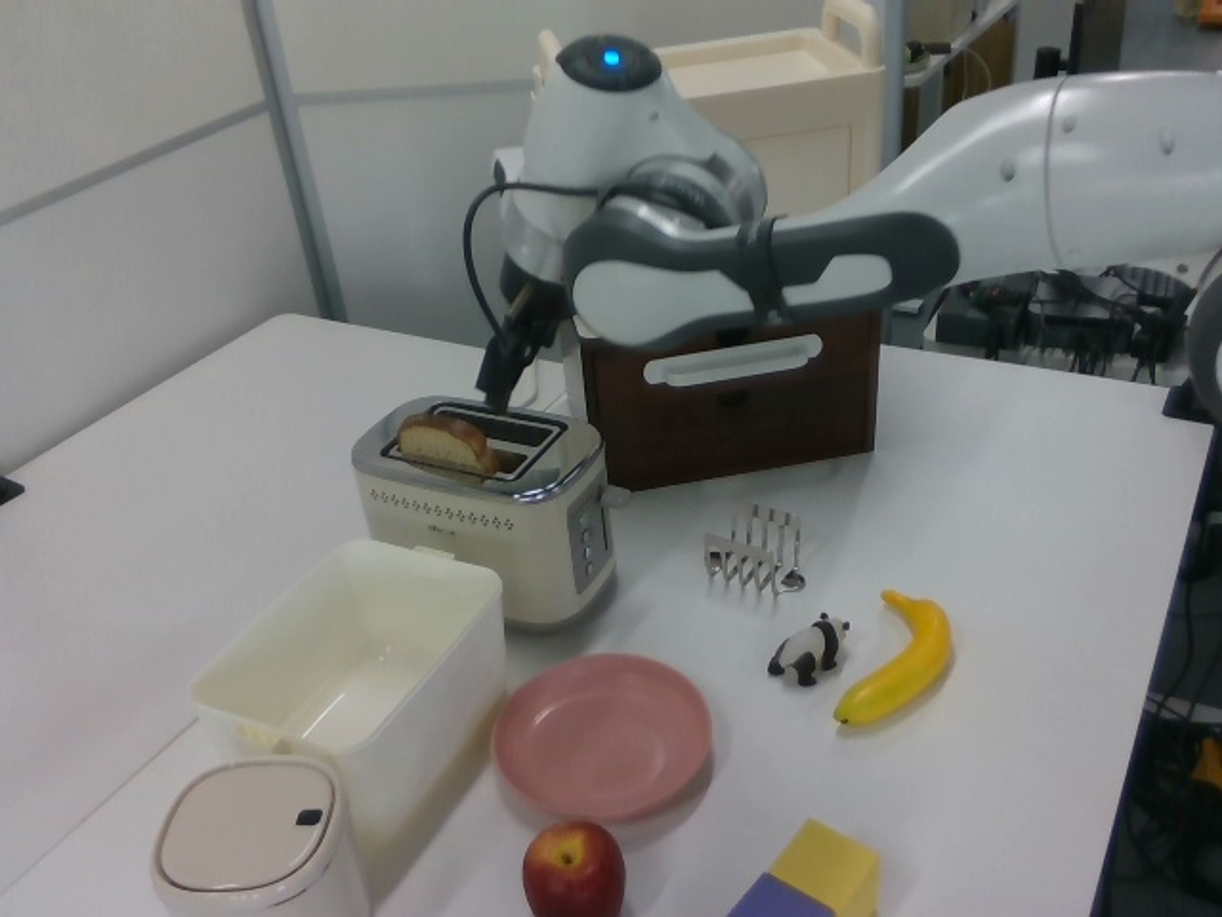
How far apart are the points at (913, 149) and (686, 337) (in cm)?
18.4
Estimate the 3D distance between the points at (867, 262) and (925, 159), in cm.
6.7
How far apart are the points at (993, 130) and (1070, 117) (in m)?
0.04
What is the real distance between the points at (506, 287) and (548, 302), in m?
0.04
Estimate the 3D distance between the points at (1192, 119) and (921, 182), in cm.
14.1
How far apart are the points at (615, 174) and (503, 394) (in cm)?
23.2
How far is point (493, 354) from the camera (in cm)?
94.4
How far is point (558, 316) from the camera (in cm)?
94.1
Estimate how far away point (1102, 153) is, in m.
0.63
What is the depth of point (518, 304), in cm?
93.8
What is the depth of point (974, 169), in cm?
66.0
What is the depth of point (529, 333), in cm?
95.5
